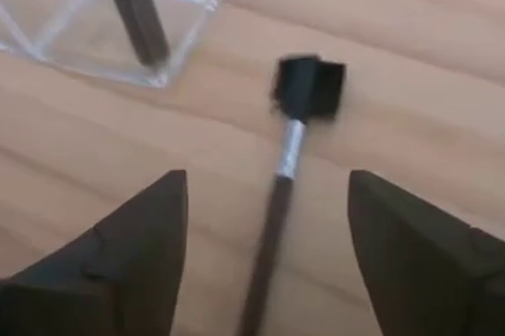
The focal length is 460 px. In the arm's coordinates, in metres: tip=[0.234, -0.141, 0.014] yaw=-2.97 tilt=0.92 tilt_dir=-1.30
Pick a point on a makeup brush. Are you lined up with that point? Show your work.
Makeup brush: pixel (308, 84)
Going straight down, the gripper lands at: (278, 237)
Gap right in the picture ≈ 0.013 m
Gap up in the picture ≈ 0.054 m
Picture right, in the arm's axes = (cos(yaw), sin(yaw)) = (cos(-2.97), sin(-2.97)) = (-0.985, -0.171)
Picture up, in the arm's axes = (-sin(yaw), cos(yaw)) = (0.171, -0.985)
Move = gap right × picture right + gap up × picture up = 0.013 × (-0.985, -0.171) + 0.054 × (0.171, -0.985) = (-0.004, -0.055) m
Goal = tip + move = (0.234, -0.141) + (-0.004, -0.055) = (0.230, -0.196) m
Distance to move = √((-0.004)² + (-0.055)²) = 0.055 m
Lined up (within 0.02 m)? 0.055 ≥ 0.02, so no
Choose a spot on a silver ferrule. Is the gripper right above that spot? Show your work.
Silver ferrule: pixel (286, 168)
Going straight down, the gripper lands at: (278, 237)
Gap right in the picture ≈ 0.003 m
Gap up in the picture ≈ 0.023 m
Picture right, in the arm's axes = (cos(yaw), sin(yaw)) = (cos(-2.97), sin(-2.97)) = (-0.985, -0.171)
Picture up, in the arm's axes = (-sin(yaw), cos(yaw)) = (0.171, -0.985)
Move = gap right × picture right + gap up × picture up = 0.003 × (-0.985, -0.171) + 0.023 × (0.171, -0.985) = (0.001, -0.023) m
Goal = tip + move = (0.234, -0.141) + (0.001, -0.023) = (0.235, -0.164) m
Distance to move = √(0.001² + (-0.023)²) = 0.023 m
Lined up (within 0.02 m)? 0.023 ≥ 0.02, so no
